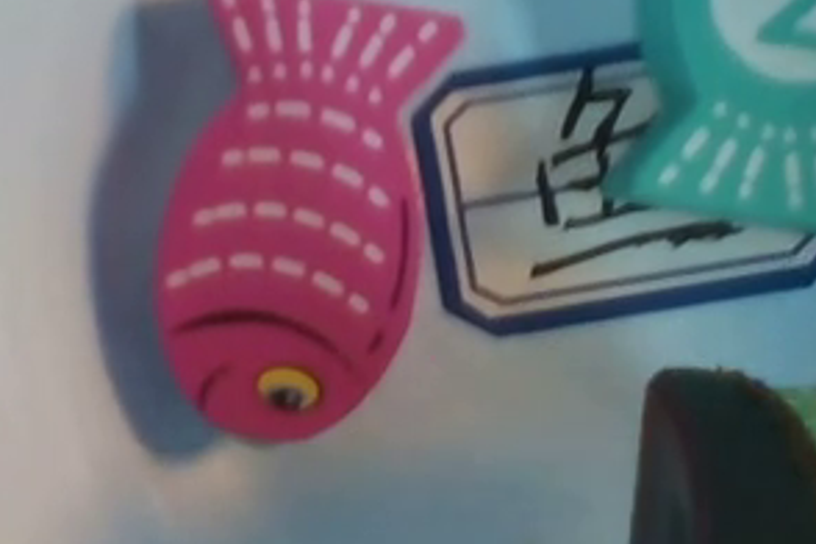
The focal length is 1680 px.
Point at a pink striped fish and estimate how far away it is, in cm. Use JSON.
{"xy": [292, 231], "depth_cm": 14.2}
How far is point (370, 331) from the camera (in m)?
0.14
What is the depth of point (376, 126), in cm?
14.3
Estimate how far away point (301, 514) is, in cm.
15.2
